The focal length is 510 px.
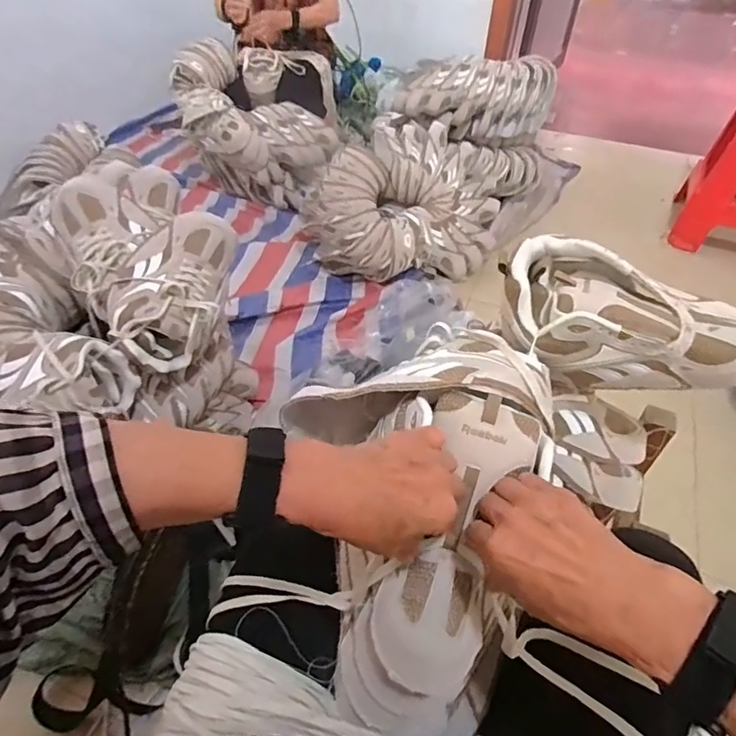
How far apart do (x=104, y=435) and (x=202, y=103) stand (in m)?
1.725

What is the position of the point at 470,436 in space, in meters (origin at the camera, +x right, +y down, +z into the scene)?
(0.080, 0.054, 0.398)

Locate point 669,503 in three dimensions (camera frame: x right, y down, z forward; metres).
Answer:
(0.649, 0.291, 1.096)

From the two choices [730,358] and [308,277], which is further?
[308,277]

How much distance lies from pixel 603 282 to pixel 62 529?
475 millimetres

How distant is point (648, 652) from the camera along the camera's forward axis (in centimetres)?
26.4

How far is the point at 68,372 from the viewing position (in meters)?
0.709

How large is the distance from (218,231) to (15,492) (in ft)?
2.164

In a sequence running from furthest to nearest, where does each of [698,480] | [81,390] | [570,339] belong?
[698,480]
[81,390]
[570,339]

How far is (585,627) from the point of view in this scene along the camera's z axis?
0.287m

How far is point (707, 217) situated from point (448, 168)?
896 mm

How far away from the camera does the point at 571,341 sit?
0.462 meters

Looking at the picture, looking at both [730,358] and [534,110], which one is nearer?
[730,358]

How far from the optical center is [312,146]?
1823 millimetres

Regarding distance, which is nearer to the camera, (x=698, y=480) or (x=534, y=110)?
(x=698, y=480)

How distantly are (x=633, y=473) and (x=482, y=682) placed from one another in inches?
11.32

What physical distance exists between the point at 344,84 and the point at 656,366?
2383 mm

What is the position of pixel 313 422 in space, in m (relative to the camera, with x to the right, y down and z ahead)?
(-0.052, 0.052, 0.488)

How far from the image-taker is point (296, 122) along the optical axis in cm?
180.7

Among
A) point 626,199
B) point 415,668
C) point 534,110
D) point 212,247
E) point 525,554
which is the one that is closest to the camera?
point 525,554

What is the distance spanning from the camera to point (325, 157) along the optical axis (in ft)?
6.126

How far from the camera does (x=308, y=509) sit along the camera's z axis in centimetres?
29.0

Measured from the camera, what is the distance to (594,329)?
45.0cm
